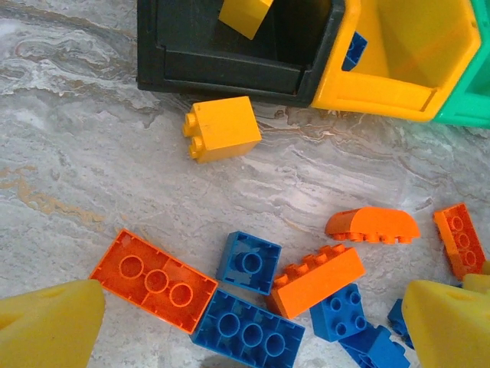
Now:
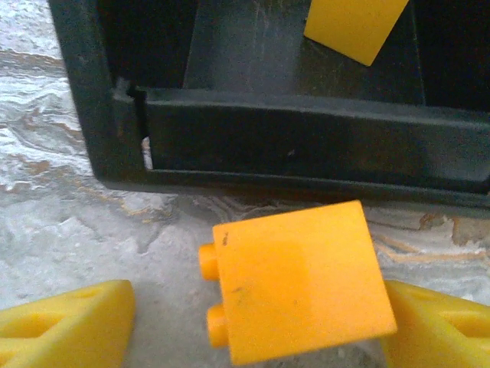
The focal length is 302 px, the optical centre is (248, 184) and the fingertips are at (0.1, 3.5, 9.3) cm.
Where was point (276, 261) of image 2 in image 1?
[219, 116]
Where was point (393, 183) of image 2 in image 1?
[261, 90]
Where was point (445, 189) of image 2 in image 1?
[280, 92]
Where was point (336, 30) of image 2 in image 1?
[235, 19]
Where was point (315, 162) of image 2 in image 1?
[231, 80]
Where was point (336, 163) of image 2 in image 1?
[239, 81]
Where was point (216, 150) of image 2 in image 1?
[192, 73]
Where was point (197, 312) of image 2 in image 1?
[178, 153]
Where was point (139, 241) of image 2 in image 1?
[144, 123]
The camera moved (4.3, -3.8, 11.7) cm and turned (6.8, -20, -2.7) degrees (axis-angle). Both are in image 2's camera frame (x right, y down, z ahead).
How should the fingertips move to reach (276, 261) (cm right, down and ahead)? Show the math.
Same point in image 1: (219, 116)
Lens distortion: small
Without the rotation = (219, 116) rotated by (-6.8, 20, 2.7) degrees = (328, 153)
Parallax in y = 153 - 261 = -108 px
Pixels from centre = 153 - 184 = -31 px
Depth = (focal length * move down - pixels from centre * move ahead) / parallax = (302 * (-3.8) - (-31) * 11.7) / (-108) = (-1147.6 - (-362.7)) / (-108) = -784.9 / (-108) = 7.3 cm
Right of the camera = (x - centre x) * depth / focal length = (276 - 248) * 7.3 / 302 = 0.7 cm
Down from the camera = (y - centre y) * depth / focal length = (261 - 184) * 7.3 / 302 = 1.9 cm
Offset = (right, down, depth) - fingertips = (0.7, 1.9, 7.3) - (0.1, 3.5, 9.3) = (0.6, -1.6, -2.0) cm
Would the fingertips close on that exact spot? no
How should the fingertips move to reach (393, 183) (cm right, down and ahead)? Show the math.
Same point in image 1: (261, 90)
Lens distortion: small
Without the rotation = (261, 90) rotated by (-6.8, 20, 2.7) degrees = (375, 126)
Parallax in y = 126 - 183 = -57 px
Pixels from centre = 126 - 184 = -58 px
Depth = (focal length * move down - pixels from centre * move ahead) / parallax = (302 * (-3.8) - (-58) * 11.7) / (-57) = (-1147.6 - (-678.6)) / (-57) = -469 / (-57) = 8.2 cm
Right of the camera = (x - centre x) * depth / focal length = (393 - 248) * 8.2 / 302 = 3.9 cm
Down from the camera = (y - centre y) * depth / focal length = (183 - 184) * 8.2 / 302 = 0.0 cm
Offset = (right, down, depth) - fingertips = (3.9, 0.0, 8.2) - (0.1, 3.5, 9.3) = (3.8, -3.5, -1.1) cm
Would the fingertips close on that exact spot? no
